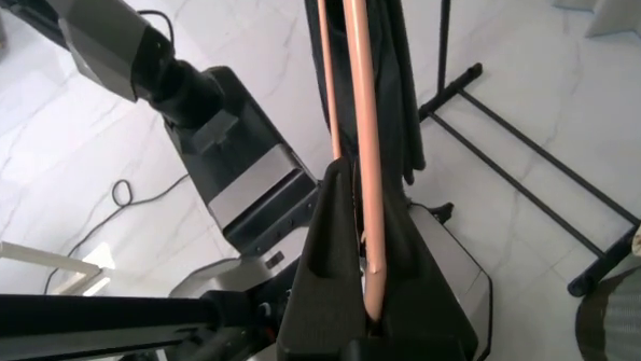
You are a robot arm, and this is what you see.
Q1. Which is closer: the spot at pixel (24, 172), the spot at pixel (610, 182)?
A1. the spot at pixel (610, 182)

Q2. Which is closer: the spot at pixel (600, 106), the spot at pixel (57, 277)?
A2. the spot at pixel (600, 106)

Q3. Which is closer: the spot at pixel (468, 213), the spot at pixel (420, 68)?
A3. the spot at pixel (468, 213)

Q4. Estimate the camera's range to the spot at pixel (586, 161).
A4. 42.4 in

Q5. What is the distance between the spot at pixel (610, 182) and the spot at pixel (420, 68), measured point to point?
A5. 29.1 in

